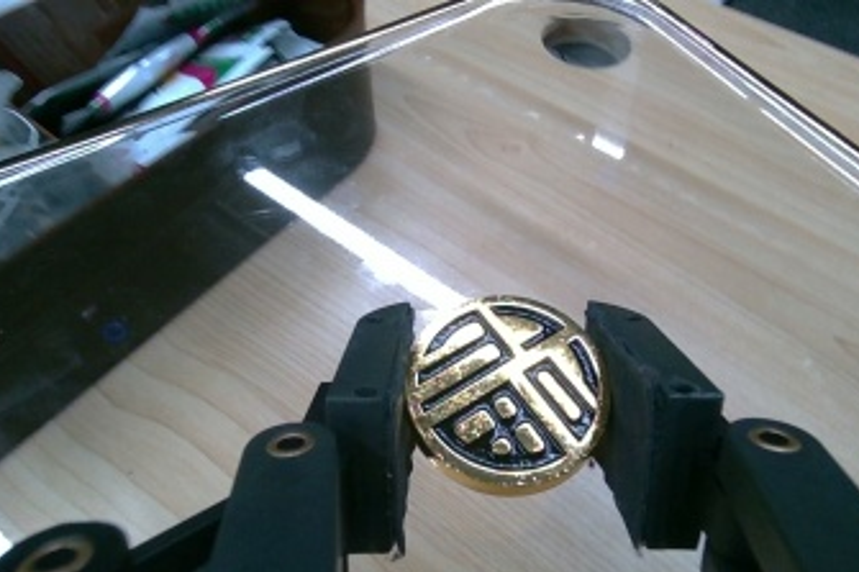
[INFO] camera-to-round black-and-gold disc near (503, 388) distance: 8.7 cm.
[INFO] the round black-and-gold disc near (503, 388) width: 3.1 cm.
